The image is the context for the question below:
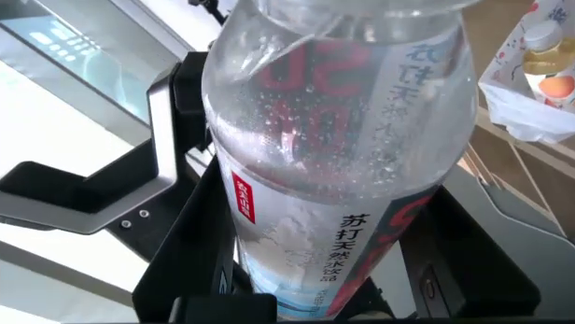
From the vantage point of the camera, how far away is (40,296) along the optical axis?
1.103 meters

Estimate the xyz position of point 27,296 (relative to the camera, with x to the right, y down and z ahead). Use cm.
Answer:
(-94.8, 49.1, 108.5)

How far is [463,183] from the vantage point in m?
1.401

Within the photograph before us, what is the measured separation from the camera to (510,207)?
1.200m

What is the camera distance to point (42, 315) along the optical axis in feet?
3.670

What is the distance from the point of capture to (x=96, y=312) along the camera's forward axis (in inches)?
47.17

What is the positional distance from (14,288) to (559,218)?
6.034ft

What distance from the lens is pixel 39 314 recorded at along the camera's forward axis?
111.3 cm

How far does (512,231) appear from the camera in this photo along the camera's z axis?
3.765 ft

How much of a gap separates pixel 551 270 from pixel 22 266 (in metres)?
1.816

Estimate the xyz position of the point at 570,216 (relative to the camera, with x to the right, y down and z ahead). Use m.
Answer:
(0.873, 0.167, 0.942)

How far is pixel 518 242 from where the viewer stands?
111.3 cm

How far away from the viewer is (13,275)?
3.456ft

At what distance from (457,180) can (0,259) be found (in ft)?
6.094

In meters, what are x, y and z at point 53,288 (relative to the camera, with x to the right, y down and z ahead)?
(-0.876, 0.473, 1.115)
